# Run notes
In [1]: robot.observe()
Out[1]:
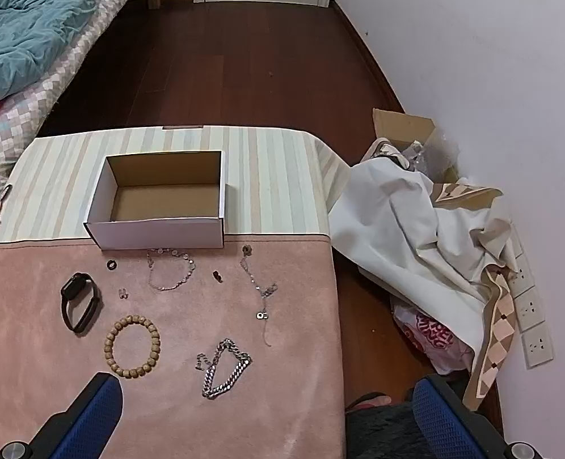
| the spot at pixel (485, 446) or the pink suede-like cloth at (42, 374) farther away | pink suede-like cloth at (42, 374) |
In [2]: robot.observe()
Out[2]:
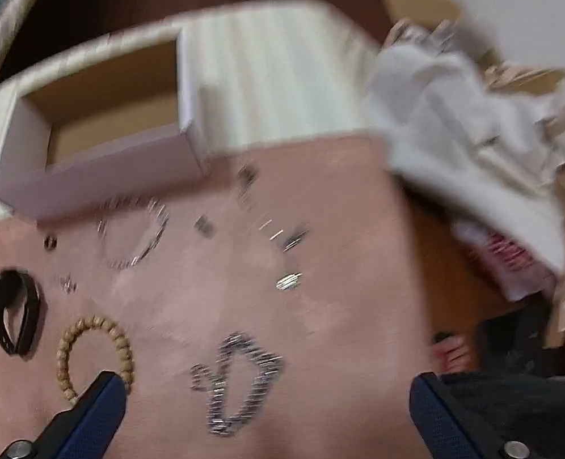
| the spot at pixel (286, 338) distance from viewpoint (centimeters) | 24 |
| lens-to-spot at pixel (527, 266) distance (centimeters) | 54 |
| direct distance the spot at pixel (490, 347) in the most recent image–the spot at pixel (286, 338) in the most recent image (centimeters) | 61 |
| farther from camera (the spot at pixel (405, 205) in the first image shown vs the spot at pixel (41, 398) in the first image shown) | spot at pixel (405, 205) in the first image shown |
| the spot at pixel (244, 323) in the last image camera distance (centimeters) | 24 |
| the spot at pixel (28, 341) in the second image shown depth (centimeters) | 23 |
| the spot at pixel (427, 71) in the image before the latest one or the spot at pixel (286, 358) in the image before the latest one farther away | spot at pixel (427, 71) in the image before the latest one |
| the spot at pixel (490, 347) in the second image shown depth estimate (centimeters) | 62 |
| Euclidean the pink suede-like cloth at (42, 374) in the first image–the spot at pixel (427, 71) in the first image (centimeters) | 140 |
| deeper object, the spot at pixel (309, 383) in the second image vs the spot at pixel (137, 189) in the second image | spot at pixel (137, 189) in the second image |
